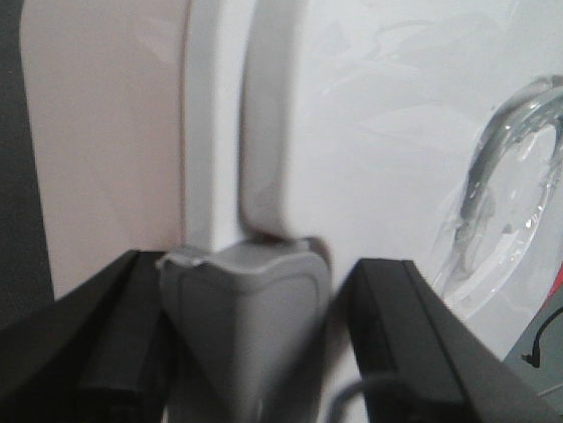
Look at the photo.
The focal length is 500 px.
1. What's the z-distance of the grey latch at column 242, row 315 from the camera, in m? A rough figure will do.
The camera is 0.09 m from the grey latch at column 242, row 315.
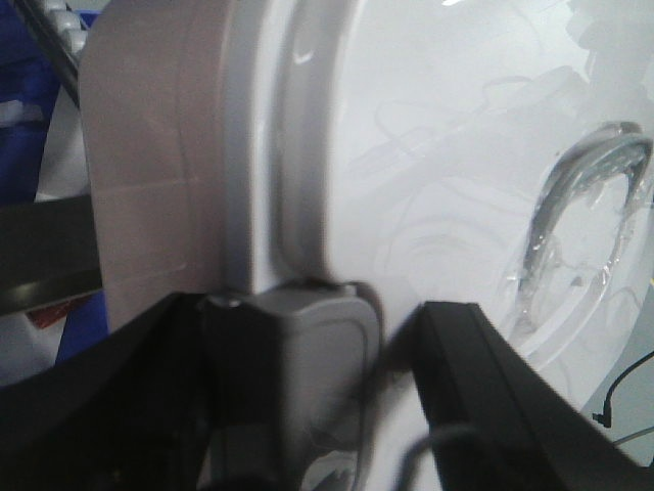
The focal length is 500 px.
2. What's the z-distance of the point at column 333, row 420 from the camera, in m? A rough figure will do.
The camera is 0.10 m from the point at column 333, row 420.
